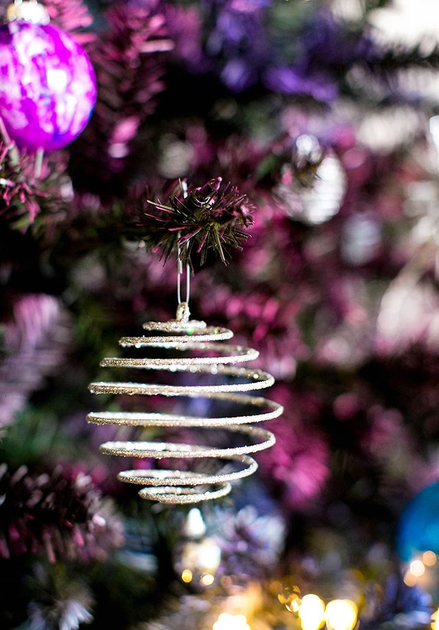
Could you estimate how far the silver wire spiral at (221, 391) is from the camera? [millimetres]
338 mm
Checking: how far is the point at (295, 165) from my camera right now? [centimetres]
37.9 cm
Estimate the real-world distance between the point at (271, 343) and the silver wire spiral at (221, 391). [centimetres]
8.8 cm
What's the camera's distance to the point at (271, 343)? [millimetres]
420 mm
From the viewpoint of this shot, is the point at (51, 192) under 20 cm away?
no
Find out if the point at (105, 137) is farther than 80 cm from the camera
no
